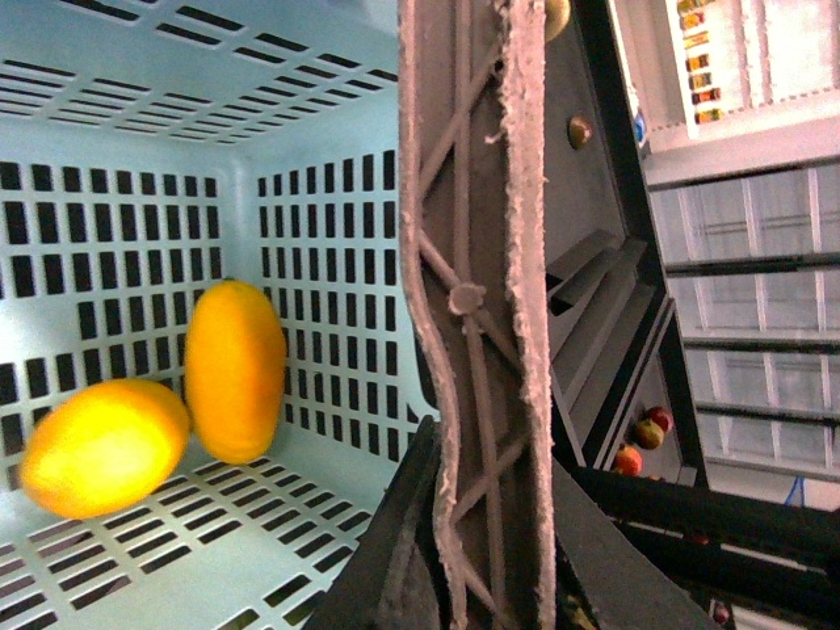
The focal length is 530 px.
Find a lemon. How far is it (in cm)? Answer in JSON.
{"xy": [106, 448], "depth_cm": 26.6}
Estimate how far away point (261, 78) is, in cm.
22.8
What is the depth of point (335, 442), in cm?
33.2
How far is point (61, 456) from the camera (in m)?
0.258
